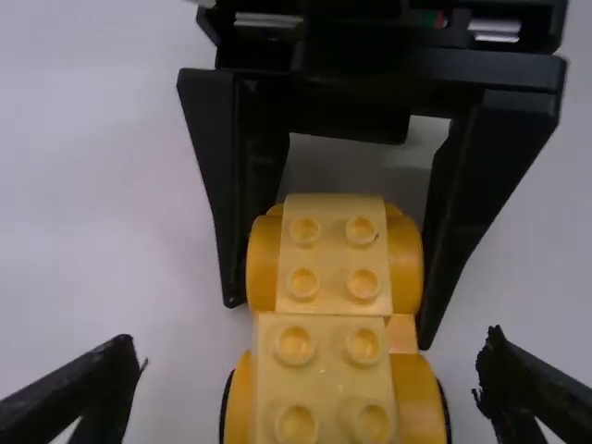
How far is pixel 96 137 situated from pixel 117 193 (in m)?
0.043

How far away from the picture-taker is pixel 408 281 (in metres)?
0.110

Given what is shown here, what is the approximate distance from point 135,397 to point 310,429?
0.248 ft

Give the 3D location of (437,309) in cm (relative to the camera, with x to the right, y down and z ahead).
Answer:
(4.1, 2.6, 11.1)

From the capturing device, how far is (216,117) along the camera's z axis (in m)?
0.104

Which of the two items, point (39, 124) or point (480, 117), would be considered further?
point (39, 124)

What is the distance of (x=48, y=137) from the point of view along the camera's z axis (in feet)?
0.634

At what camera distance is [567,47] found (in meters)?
0.202

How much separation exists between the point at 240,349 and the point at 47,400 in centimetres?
7.4

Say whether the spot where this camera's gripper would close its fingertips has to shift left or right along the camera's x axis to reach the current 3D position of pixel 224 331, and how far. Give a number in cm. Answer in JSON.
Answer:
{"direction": "left", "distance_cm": 3.1}

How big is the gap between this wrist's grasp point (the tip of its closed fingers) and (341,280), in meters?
0.023

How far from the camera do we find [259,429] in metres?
0.085

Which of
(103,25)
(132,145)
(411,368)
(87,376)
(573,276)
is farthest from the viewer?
(103,25)

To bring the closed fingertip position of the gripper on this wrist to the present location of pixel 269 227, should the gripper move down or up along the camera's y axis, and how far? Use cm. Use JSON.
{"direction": "up", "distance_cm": 3.4}

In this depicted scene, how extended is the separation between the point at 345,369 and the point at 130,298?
0.097m

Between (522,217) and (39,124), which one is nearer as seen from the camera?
(522,217)

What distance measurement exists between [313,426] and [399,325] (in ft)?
0.138

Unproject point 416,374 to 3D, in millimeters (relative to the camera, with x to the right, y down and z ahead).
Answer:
(31, 41, 98)

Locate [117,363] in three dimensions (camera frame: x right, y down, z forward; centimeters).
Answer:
(-4.4, 3.3, 8.5)

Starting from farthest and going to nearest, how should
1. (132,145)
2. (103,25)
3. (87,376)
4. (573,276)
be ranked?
(103,25)
(132,145)
(573,276)
(87,376)

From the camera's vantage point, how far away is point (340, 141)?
17.9 cm

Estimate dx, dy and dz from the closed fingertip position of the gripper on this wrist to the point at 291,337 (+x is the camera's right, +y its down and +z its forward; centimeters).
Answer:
(-0.4, -0.5, 0.1)

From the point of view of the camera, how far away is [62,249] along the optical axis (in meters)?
0.158

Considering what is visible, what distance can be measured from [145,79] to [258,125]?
133mm

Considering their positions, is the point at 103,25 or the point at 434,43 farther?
the point at 103,25

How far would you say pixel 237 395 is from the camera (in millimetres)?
96

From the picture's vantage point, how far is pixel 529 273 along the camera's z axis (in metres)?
0.140
